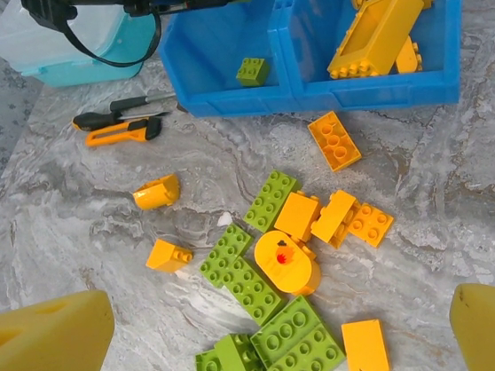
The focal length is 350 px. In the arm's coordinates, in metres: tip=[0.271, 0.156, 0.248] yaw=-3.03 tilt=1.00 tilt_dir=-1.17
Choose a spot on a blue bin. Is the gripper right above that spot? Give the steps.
Blue bin: at (295, 21)
Where the gripper would land: (402, 338)
Offset right in the picture ~ -0.034 m
Offset up in the picture ~ 0.271 m
Picture right, in the arm's axes = (cos(yaw), sin(yaw)) = (cos(-3.03), sin(-3.03)) = (-0.994, -0.111)
Picture up, in the arm's axes = (-sin(yaw), cos(yaw)) = (0.111, -0.994)
Move = offset right * picture right + offset up * picture up = -0.034 * (-0.994, -0.111) + 0.271 * (0.111, -0.994) = (0.064, -0.266) m
New position = tip + move = (0.271, 0.156) + (0.064, -0.266) = (0.335, -0.110) m
Length of the move = sqrt(0.064**2 + (-0.266)**2) = 0.274 m
Lined up (within 0.02 m)? 0.274 >= 0.02, so no
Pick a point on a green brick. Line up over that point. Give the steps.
Green brick: at (262, 216)
Where the gripper would land: (402, 338)
Offset right in the picture ~ -0.116 m
Offset up in the picture ~ 0.118 m
Picture right, in the arm's axes = (cos(yaw), sin(yaw)) = (cos(-3.03), sin(-3.03)) = (-0.994, -0.111)
Picture up, in the arm's axes = (-sin(yaw), cos(yaw)) = (0.111, -0.994)
Move = offset right * picture right + offset up * picture up = -0.116 * (-0.994, -0.111) + 0.118 * (0.111, -0.994) = (0.128, -0.104) m
New position = tip + move = (0.271, 0.156) + (0.128, -0.104) = (0.399, 0.052) m
Length of the move = sqrt(0.128**2 + (-0.104)**2) = 0.165 m
Lined up before moving (within 0.02 m)? 0.165 >= 0.02, so no
